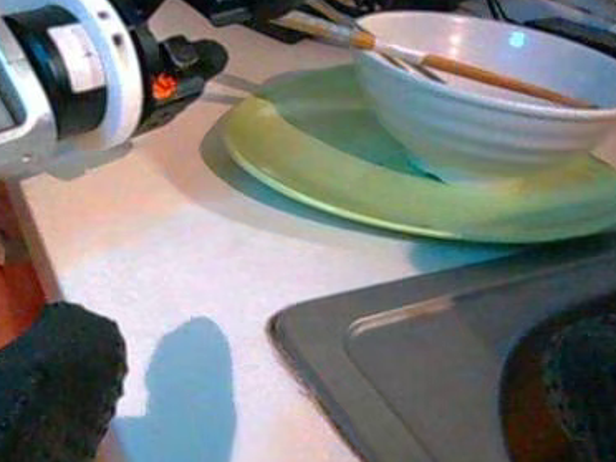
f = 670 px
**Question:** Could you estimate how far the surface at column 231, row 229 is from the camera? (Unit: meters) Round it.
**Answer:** 0.31 m

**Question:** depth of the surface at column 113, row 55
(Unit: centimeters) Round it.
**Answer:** 24 cm

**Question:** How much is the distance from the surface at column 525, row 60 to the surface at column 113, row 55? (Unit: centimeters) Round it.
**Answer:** 26 cm

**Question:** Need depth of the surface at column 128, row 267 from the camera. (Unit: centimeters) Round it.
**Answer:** 28 cm

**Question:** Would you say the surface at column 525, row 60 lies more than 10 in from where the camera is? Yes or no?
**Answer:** yes

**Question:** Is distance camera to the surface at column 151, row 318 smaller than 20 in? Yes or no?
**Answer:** yes

